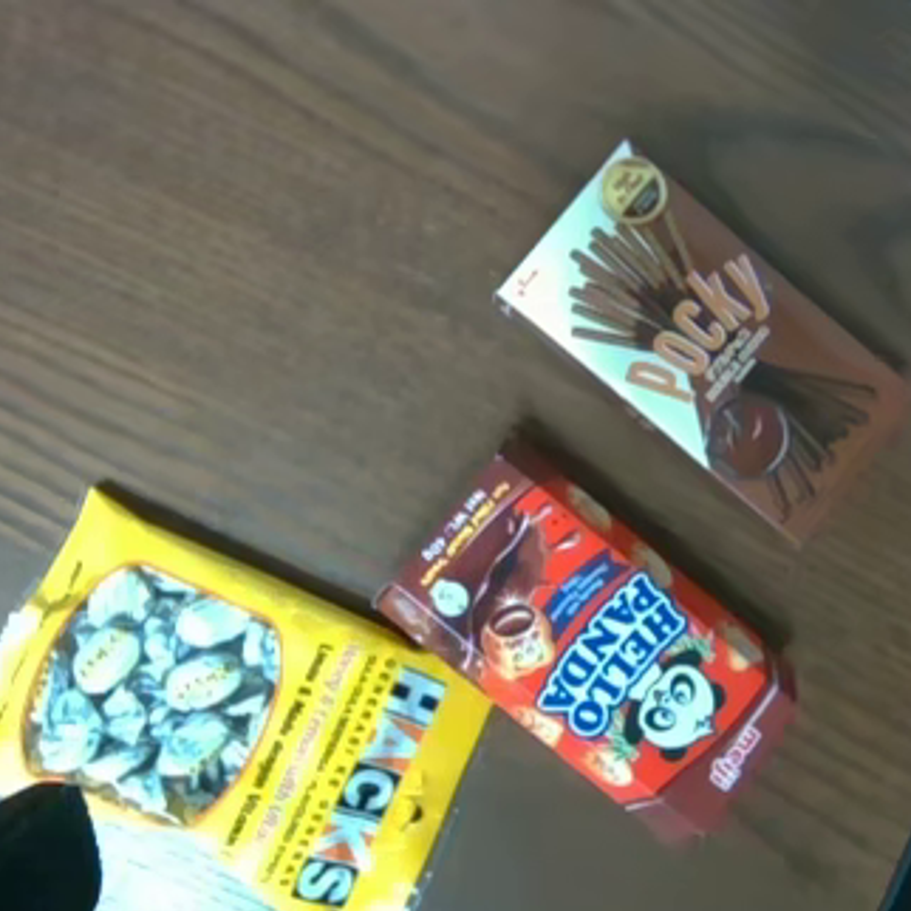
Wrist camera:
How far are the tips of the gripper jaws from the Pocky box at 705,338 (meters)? roughly 0.273 m
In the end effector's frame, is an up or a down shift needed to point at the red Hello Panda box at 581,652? down
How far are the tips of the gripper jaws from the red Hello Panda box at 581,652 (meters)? roughly 0.224 m
